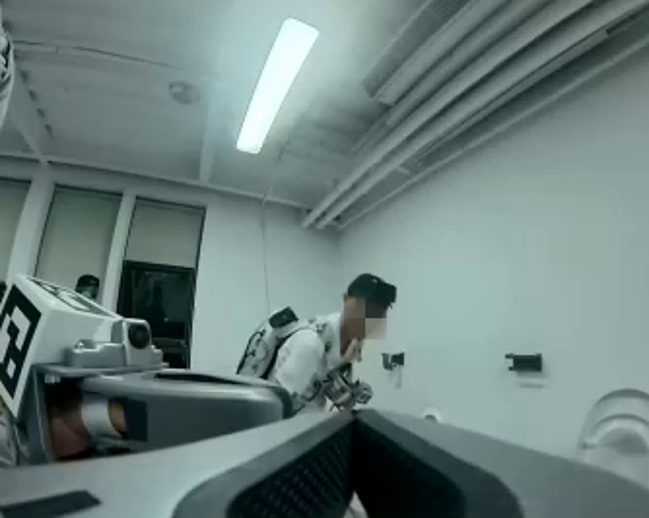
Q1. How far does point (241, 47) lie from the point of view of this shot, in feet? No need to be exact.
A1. 5 feet

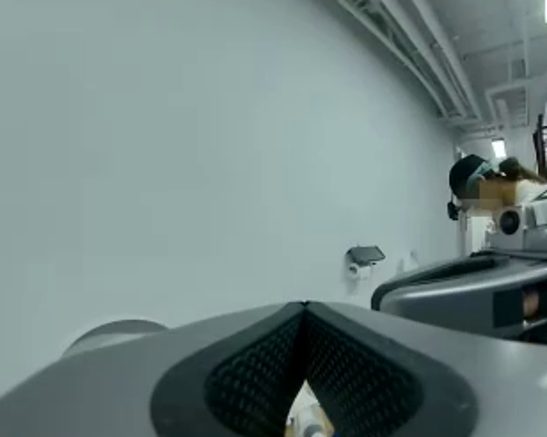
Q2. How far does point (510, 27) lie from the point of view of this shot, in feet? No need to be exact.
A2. 5 feet

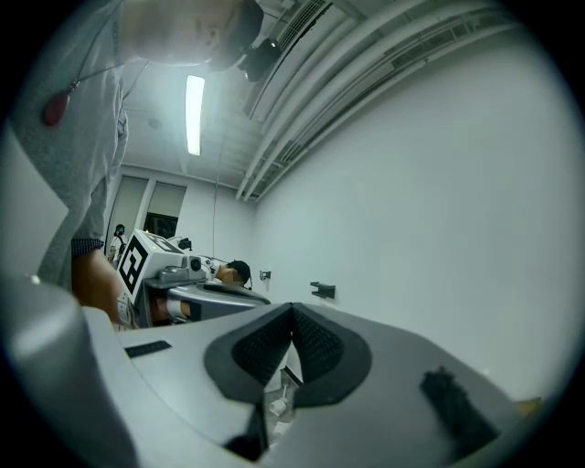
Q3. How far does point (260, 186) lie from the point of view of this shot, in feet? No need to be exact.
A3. 9 feet

